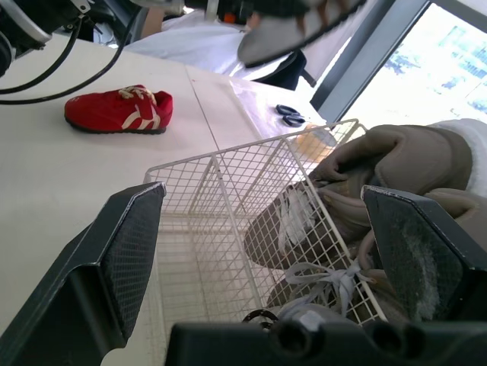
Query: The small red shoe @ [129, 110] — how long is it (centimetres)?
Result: ~15.9 cm
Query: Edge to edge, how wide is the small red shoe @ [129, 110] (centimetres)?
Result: ~6.2 cm
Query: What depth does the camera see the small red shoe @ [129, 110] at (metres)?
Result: ~0.453 m
